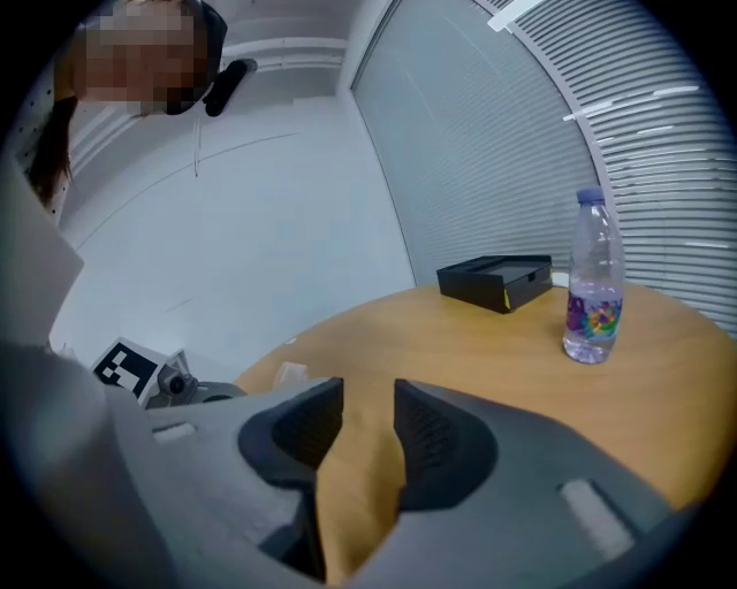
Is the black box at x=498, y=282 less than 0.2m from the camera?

No

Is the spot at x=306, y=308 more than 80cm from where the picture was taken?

Yes

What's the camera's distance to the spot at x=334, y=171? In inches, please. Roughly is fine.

43in

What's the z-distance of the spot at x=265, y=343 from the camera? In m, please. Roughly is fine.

1.05m

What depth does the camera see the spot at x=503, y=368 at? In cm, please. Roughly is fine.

18cm

